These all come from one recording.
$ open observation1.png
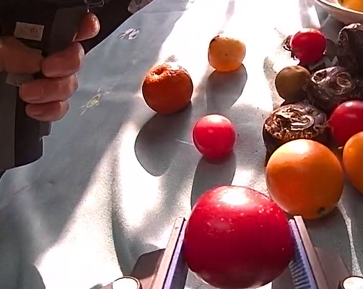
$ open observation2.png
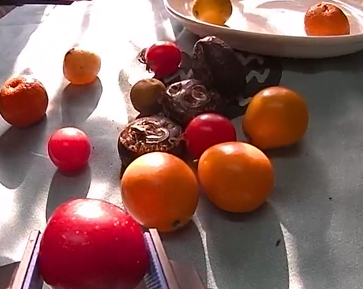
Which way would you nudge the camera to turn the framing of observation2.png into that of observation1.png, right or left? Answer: left
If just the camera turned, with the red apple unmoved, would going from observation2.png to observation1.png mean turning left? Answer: yes
